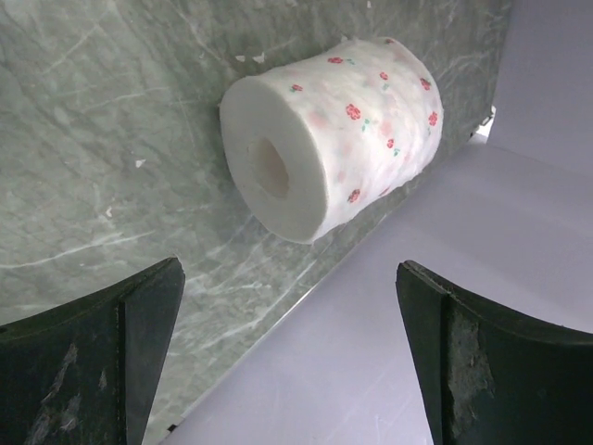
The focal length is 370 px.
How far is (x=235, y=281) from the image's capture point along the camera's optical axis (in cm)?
33.7

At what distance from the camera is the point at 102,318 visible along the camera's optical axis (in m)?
0.085

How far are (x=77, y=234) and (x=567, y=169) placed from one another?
2.138ft

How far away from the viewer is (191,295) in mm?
305

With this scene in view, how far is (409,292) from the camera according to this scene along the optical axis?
134 millimetres

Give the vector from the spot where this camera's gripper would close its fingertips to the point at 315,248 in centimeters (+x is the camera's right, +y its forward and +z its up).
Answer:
(1.6, 25.5, -1.5)

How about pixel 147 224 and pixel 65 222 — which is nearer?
pixel 65 222

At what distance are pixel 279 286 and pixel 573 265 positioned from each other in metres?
0.373

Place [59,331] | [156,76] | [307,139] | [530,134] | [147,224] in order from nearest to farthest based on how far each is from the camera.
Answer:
[59,331]
[307,139]
[156,76]
[147,224]
[530,134]

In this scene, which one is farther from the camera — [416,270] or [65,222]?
[65,222]

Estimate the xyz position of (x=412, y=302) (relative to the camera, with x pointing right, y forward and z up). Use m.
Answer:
(0.039, 0.130, -0.030)

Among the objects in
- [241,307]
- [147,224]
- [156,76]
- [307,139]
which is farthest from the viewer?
[241,307]

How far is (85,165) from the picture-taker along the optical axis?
202 millimetres

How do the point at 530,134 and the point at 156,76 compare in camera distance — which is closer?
the point at 156,76

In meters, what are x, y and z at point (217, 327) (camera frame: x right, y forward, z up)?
(-0.083, 0.349, -0.103)

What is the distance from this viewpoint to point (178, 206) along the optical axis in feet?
0.842

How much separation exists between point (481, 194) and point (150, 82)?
1.662ft

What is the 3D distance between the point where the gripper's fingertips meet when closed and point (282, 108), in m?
0.084

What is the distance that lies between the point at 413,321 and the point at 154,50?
0.628ft

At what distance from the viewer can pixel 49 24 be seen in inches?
6.48

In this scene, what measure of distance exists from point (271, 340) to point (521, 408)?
0.421m

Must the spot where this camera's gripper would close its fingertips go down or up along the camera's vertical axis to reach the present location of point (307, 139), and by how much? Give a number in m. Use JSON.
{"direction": "up", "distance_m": 0.058}

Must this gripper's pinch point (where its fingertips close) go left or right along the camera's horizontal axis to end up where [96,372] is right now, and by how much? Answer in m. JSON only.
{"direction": "left", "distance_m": 0.044}

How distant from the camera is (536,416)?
0.067m

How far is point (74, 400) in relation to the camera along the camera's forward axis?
7.5cm

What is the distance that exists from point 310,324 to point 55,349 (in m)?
0.422

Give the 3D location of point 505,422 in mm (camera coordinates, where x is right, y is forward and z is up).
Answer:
(42, 76, -42)
